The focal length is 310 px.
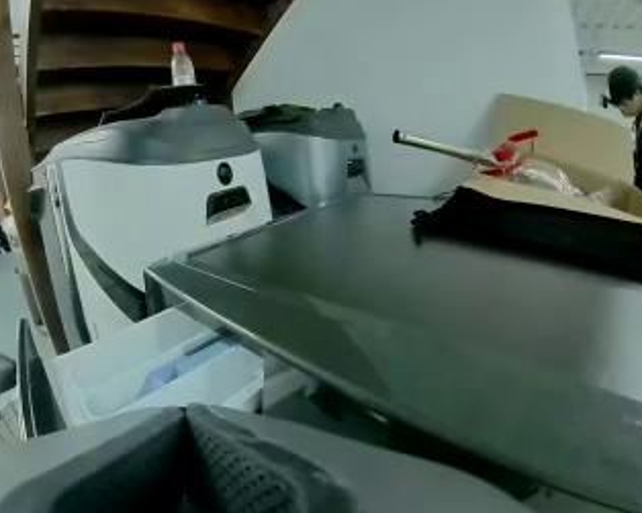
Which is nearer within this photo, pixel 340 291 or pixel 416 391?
pixel 416 391

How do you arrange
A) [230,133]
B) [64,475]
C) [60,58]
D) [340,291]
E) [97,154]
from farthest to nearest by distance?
[60,58], [230,133], [97,154], [340,291], [64,475]

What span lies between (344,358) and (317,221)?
323 millimetres

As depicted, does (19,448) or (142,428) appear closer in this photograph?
(19,448)

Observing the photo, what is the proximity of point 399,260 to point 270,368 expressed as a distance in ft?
0.623

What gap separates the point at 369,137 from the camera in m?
1.557

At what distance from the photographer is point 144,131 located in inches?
20.22

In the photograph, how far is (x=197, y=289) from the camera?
255mm

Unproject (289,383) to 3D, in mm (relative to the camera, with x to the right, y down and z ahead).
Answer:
(-16, 76, 182)

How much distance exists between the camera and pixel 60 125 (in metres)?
1.141

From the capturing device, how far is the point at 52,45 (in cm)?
76.9

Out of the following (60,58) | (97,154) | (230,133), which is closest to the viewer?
(97,154)

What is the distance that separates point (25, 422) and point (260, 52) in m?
1.949

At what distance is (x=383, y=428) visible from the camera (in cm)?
14.9

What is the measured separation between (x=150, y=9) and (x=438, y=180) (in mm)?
1471

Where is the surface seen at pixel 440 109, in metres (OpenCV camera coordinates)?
(0.559, -0.629, 1.367)

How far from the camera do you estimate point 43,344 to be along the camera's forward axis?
1.268 metres

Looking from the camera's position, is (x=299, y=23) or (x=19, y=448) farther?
(x=299, y=23)

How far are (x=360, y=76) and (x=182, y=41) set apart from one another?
0.927 m

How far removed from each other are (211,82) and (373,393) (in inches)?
81.13

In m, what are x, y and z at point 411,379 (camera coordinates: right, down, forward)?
(0.050, 0.062, 0.164)

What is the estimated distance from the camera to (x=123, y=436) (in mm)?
69

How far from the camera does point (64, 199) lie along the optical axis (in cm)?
54.0
